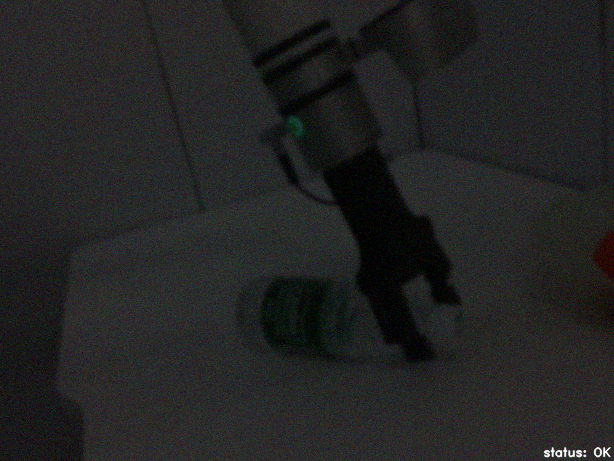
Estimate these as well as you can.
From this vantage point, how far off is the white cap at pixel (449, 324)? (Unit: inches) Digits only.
15.8
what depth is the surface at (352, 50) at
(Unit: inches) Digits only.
13.7
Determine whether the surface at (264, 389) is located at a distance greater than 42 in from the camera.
No
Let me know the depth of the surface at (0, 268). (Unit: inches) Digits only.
33.0
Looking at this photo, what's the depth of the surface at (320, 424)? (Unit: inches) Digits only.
15.3
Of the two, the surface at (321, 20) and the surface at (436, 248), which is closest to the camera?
surface at (321, 20)
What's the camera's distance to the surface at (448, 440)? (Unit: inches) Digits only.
13.9
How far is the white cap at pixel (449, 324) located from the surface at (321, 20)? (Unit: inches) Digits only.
8.5
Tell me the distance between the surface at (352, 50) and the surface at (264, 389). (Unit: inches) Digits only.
9.9
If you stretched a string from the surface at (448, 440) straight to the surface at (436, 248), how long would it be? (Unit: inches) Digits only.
5.3
